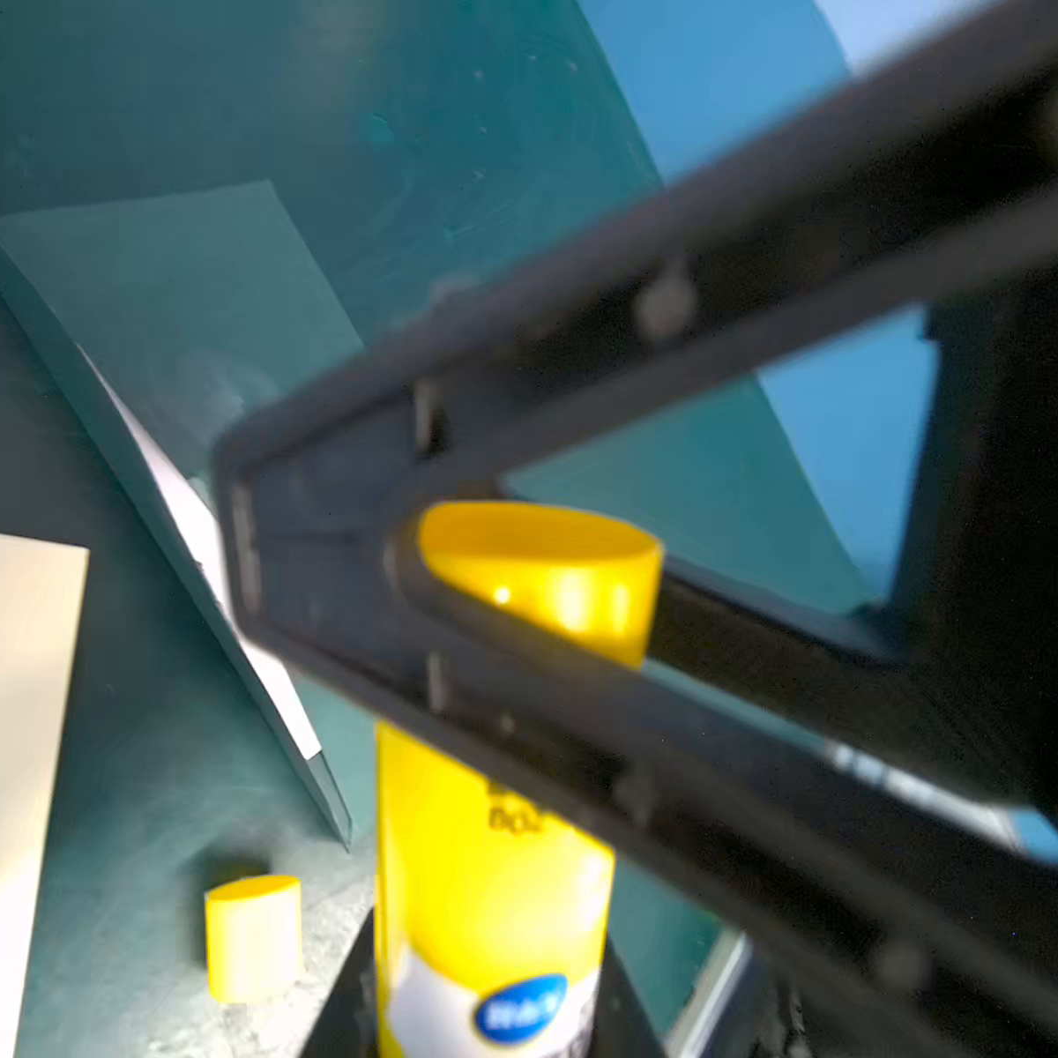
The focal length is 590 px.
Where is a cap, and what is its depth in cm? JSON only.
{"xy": [253, 933], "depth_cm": 16.6}
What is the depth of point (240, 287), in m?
0.222
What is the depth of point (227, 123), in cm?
23.4
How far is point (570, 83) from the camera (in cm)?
37.2
